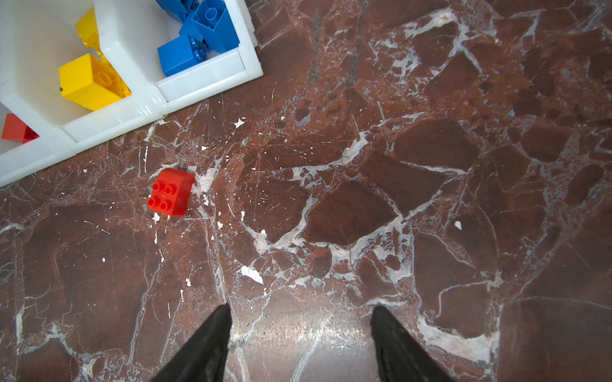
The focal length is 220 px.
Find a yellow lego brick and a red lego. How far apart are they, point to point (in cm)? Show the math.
Yellow lego brick: pixel (92, 85), depth ~ 21.4 cm
Red lego: pixel (173, 183), depth ~ 23.3 cm
Offset across the image ~ 11.5 cm
Depth offset = 23.3 - 21.4 = 1.9 cm
Straight-line distance = sqrt(offset across the image**2 + depth offset**2) = sqrt(11.5**2 + 1.9**2) = 11.7 cm
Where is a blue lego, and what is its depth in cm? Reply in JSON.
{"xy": [181, 53], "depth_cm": 23.2}
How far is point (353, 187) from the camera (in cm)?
21.7
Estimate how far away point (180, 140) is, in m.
0.261
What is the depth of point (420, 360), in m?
0.063
